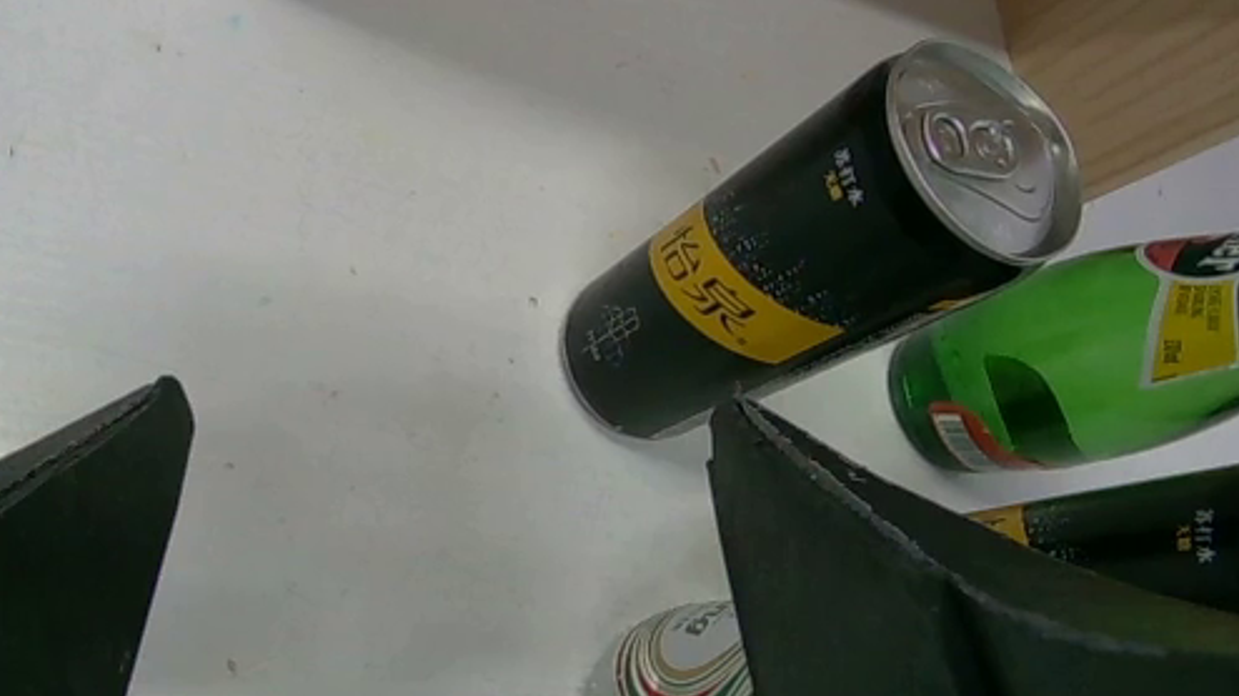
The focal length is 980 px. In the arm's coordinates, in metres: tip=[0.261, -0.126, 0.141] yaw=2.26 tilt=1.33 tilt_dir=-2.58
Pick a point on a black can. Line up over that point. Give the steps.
Black can: pixel (924, 189)
Spot straight below the gripper: (240, 542)
Gap right in the picture ≈ 0.095 m
Gap up in the picture ≈ 0.055 m
Picture right, in the arm's axes = (cos(yaw), sin(yaw)) = (cos(2.26), sin(2.26)) = (-0.636, 0.772)
Picture up, in the arm's axes = (-sin(yaw), cos(yaw)) = (-0.772, -0.636)
Move = gap right * picture right + gap up * picture up = 0.095 * (-0.636, 0.772) + 0.055 * (-0.772, -0.636) = (-0.103, 0.038) m
New position = tip + move = (0.261, -0.126) + (-0.103, 0.038) = (0.158, -0.088) m
Distance to move = sqrt((-0.103)^2 + 0.038^2) = 0.110 m
Lined up before moving (within 0.02 m)? 0.110 >= 0.02, so no
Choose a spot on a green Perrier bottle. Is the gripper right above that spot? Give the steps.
Green Perrier bottle: pixel (1120, 351)
Spot straight below the gripper: (240, 542)
Gap right in the picture ≈ 0.240 m
Gap up in the picture ≈ 0.064 m
Picture right, in the arm's axes = (cos(yaw), sin(yaw)) = (cos(2.26), sin(2.26)) = (-0.636, 0.772)
Picture up, in the arm's axes = (-sin(yaw), cos(yaw)) = (-0.772, -0.636)
Move = gap right * picture right + gap up * picture up = 0.240 * (-0.636, 0.772) + 0.064 * (-0.772, -0.636) = (-0.202, 0.145) m
New position = tip + move = (0.261, -0.126) + (-0.202, 0.145) = (0.059, 0.019) m
Distance to move = sqrt((-0.202)^2 + 0.145^2) = 0.249 m
Lined up (within 0.02 m)? 0.249 >= 0.02, so no
